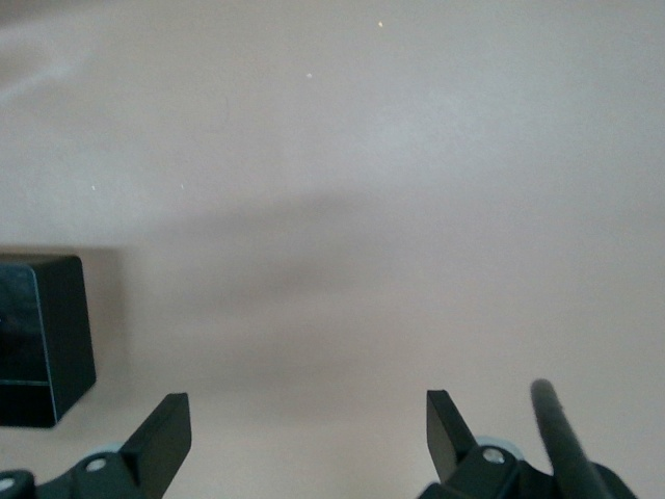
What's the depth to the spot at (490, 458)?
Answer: around 102 millimetres
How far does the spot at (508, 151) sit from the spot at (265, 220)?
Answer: around 353 millimetres
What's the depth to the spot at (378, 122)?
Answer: around 549 millimetres
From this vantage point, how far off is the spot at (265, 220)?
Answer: around 590 millimetres
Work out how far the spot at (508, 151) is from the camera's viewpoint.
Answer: around 544 millimetres
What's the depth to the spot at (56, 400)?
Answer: around 557 millimetres
